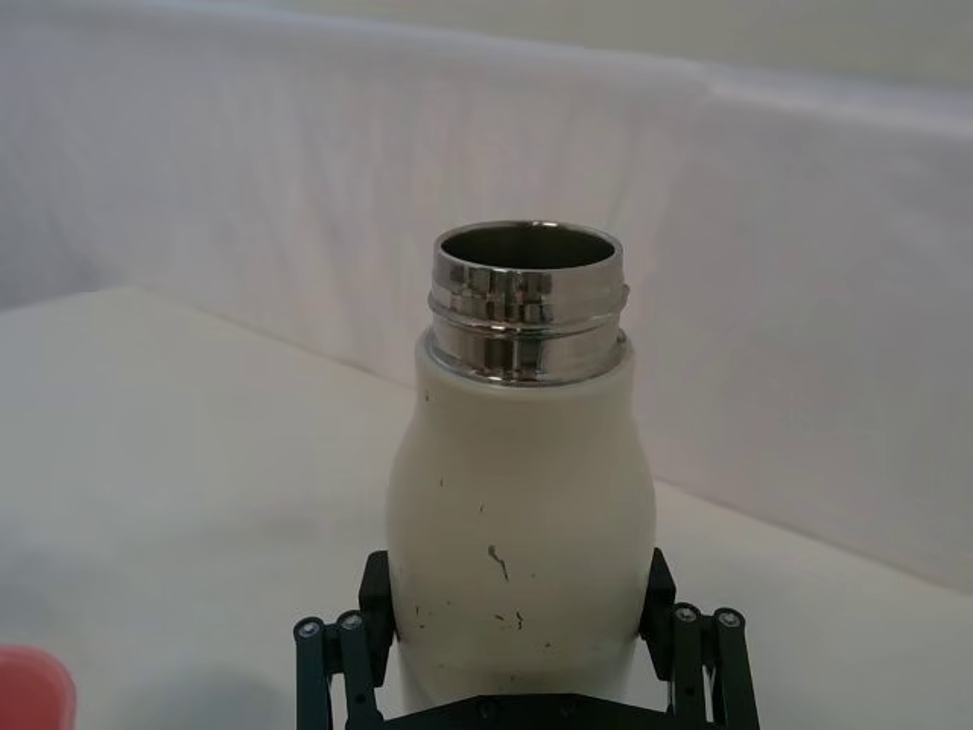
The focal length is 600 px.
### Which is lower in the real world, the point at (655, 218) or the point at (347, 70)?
The point at (655, 218)

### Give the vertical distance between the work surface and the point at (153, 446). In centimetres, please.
0.0 centimeters

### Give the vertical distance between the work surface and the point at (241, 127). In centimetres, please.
21.2 centimeters

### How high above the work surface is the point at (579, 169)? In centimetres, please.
23.0 centimeters

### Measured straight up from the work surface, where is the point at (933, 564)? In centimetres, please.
1.6 centimeters

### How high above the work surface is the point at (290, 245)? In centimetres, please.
11.5 centimeters

